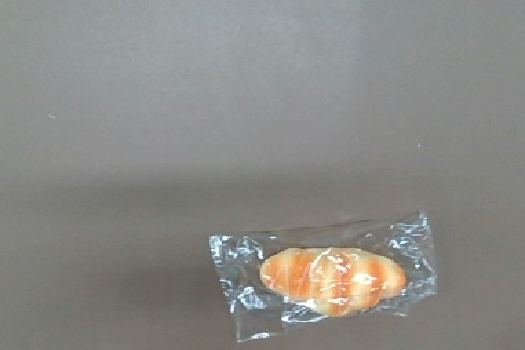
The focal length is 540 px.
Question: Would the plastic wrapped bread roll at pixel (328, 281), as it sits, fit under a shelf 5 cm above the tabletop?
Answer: yes

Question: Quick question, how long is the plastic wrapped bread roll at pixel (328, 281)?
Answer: approximately 12.8 cm

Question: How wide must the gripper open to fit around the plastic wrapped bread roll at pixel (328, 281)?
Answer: approximately 6.1 cm

